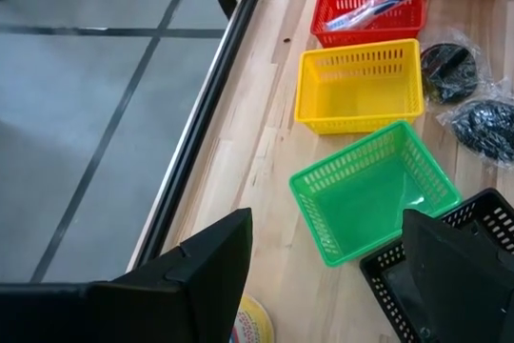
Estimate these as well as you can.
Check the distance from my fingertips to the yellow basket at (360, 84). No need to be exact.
37cm.
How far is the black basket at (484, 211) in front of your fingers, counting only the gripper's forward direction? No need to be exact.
19cm.
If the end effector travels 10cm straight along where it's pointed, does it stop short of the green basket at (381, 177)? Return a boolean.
True
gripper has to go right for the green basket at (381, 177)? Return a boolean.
True
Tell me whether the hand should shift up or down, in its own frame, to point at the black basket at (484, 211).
Down.
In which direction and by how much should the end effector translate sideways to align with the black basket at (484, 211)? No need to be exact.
18cm right.
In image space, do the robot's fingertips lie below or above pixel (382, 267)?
Above.
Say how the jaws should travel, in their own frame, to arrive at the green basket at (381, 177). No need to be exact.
9cm right / 8cm down / 27cm forward.
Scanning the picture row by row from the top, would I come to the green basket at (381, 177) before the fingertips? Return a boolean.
True.
